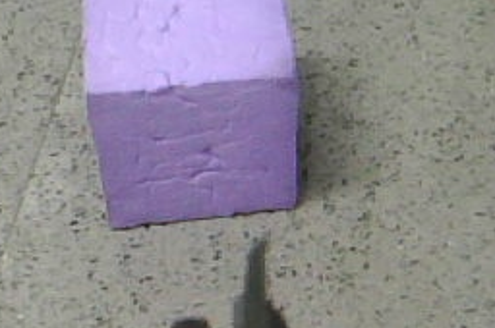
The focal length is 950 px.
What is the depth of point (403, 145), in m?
0.313
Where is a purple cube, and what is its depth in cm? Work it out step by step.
Pixel: (190, 54)
Edges: (88, 94), (298, 77)
Apparent size = √((298 - 88)² + (94 - 77)²) = 211 px
Physical size ≈ 5.6 cm
Depth = focal length × physical size / apparent size = 950 × 5.6 / 211 = 25.2 cm
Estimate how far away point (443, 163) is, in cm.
30.7
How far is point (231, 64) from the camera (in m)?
0.257
